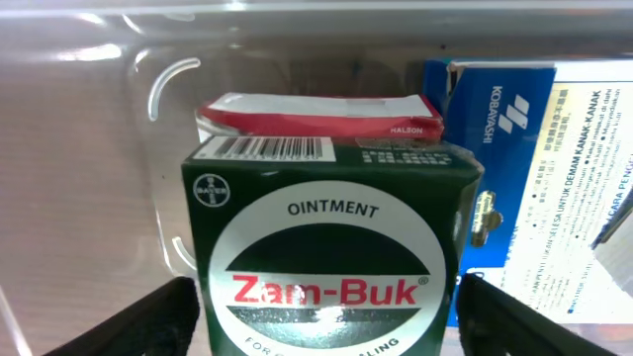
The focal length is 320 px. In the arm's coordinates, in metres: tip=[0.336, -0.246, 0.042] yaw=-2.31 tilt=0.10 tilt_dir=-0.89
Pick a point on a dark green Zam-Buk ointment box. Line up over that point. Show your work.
Dark green Zam-Buk ointment box: at (326, 267)
Where the gripper would land: (315, 292)
Error right in the image: about 0.003 m
Error up in the image: about 0.019 m
Image right, in the arm's axes = (cos(yaw), sin(yaw)) = (cos(-2.31), sin(-2.31)) = (-0.674, -0.739)
Image up, in the arm's axes = (-sin(yaw), cos(yaw)) = (0.739, -0.674)
Move = error right * image right + error up * image up = 0.003 * (-0.674, -0.739) + 0.019 * (0.739, -0.674) = (0.012, -0.015) m
Target = tip + move = (0.336, -0.246) + (0.012, -0.015) = (0.348, -0.261) m
Length of the move = sqrt(0.012^2 + (-0.015)^2) = 0.019 m
Lined up already (within 0.02 m)? 0.019 < 0.02, so yes
